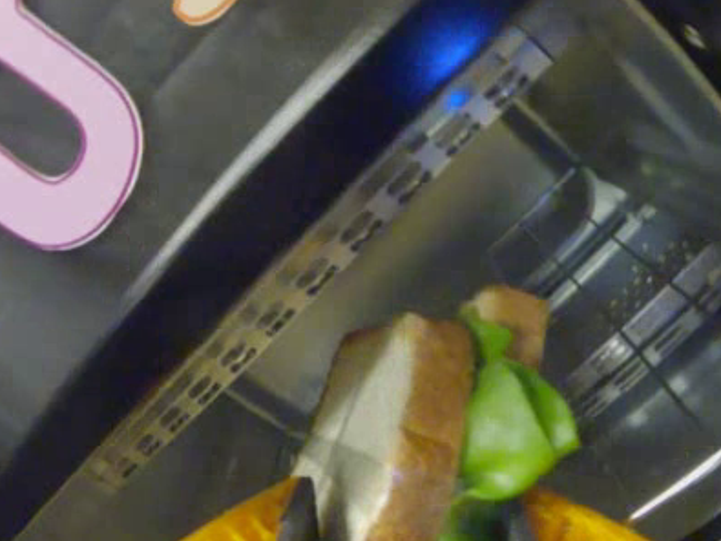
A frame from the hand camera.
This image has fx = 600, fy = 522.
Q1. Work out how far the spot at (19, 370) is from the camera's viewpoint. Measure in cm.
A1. about 71.9 cm

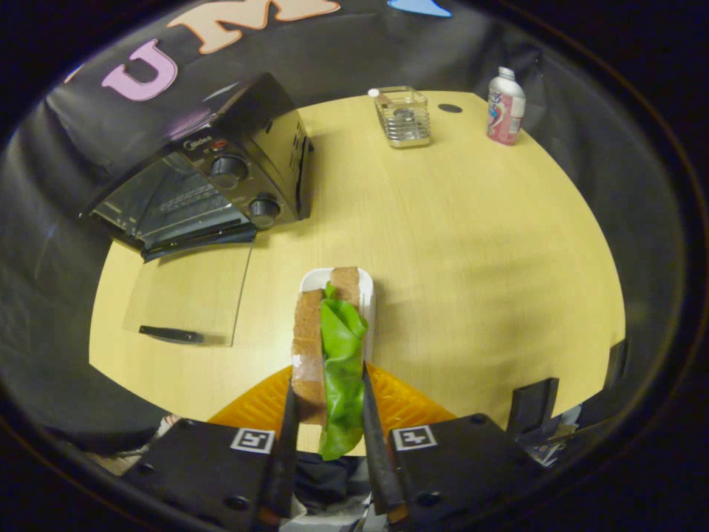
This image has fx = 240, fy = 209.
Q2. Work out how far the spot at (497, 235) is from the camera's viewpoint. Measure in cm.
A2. about 26.5 cm

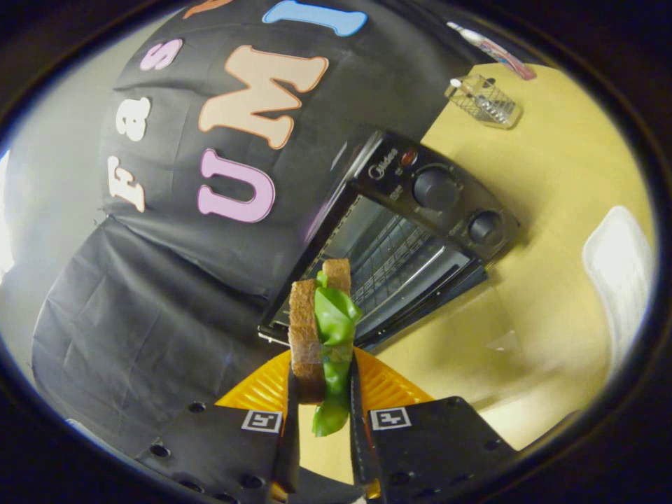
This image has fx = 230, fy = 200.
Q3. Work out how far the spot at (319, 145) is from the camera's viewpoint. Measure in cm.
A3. about 58.5 cm

